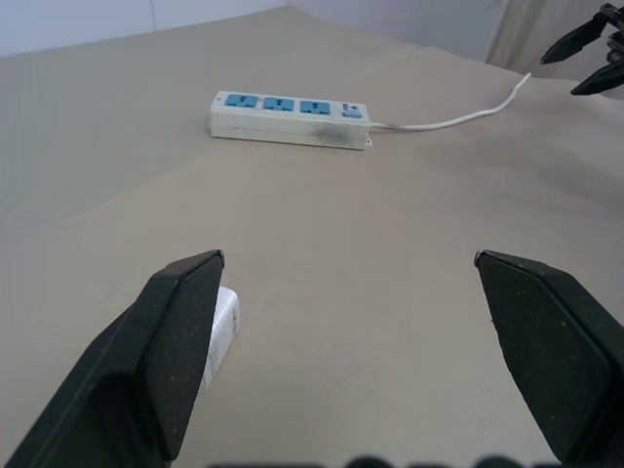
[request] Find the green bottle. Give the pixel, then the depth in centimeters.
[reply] No green bottle in view.
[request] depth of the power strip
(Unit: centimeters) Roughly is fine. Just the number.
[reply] 40
